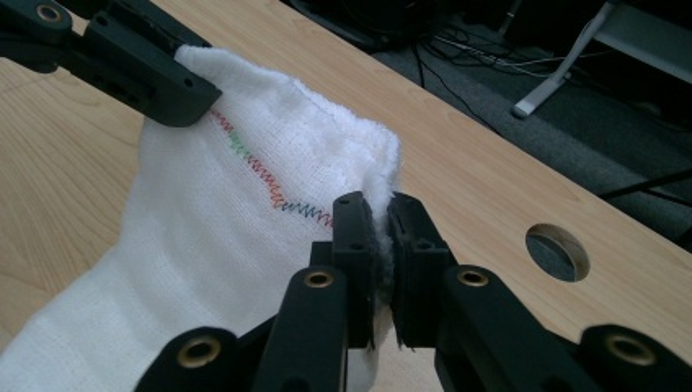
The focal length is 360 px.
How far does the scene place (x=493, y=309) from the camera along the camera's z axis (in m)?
0.060

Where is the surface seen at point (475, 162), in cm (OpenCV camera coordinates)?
(11.6, -2.9, 31.5)

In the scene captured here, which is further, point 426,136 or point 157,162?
point 426,136

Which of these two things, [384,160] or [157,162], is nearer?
[384,160]

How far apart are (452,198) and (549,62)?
6.225 ft

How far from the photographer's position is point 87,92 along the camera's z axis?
0.289 metres

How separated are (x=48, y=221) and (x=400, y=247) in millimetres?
242

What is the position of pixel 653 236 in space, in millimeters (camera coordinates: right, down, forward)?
(260, 34, 296)

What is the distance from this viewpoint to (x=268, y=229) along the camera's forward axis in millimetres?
106

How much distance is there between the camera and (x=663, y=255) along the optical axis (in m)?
0.285

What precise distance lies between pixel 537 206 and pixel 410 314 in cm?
26.4

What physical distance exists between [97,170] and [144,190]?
0.129 m

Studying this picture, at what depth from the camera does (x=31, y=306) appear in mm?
189

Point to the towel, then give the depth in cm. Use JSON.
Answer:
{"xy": [245, 237], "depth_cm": 11.4}

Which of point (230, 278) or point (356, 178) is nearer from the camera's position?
point (356, 178)

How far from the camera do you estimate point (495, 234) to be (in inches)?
10.61

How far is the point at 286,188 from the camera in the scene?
10.2 centimetres

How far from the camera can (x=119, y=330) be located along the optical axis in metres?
0.165
